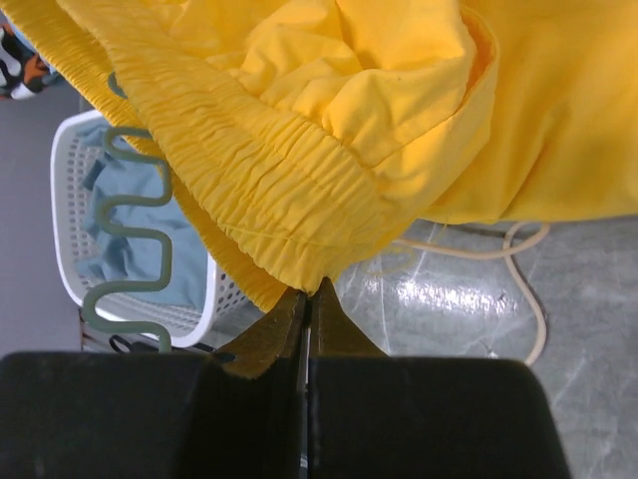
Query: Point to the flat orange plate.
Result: This image doesn't seem to have a flat orange plate in it.
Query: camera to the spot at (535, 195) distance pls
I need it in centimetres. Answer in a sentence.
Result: The spot at (535, 195) sits about 22.8 centimeters away.
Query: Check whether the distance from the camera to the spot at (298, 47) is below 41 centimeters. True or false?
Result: True
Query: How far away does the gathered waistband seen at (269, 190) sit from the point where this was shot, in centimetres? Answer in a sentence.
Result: It's 14.0 centimeters away.
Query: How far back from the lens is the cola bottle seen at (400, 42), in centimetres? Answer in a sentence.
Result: This photo doesn't show any cola bottle.
